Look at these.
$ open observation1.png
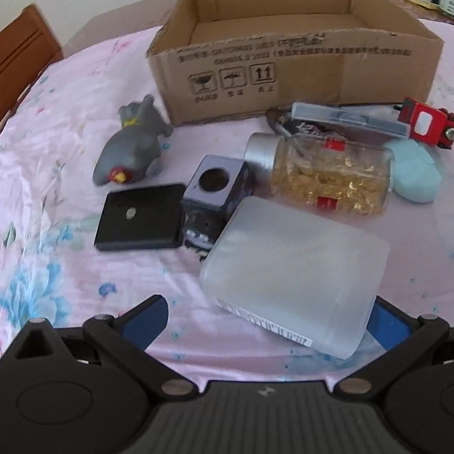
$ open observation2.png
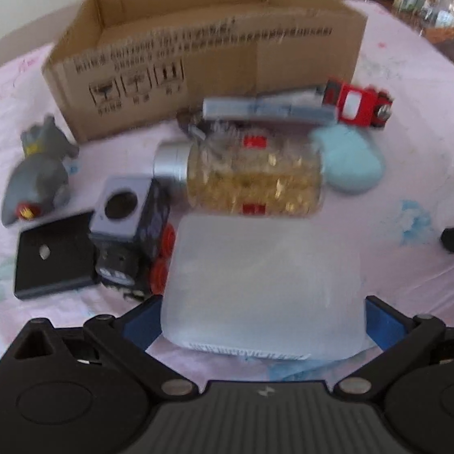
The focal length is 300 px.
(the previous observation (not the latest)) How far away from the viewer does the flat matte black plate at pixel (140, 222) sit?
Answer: About 0.198 metres.
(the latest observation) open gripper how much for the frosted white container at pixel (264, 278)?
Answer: About 0.085 metres, judging by the image.
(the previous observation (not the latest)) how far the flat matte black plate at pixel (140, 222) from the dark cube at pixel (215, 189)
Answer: Roughly 0.074 metres in a straight line.
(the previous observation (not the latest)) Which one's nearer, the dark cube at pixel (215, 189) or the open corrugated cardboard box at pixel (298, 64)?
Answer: The dark cube, it seems.
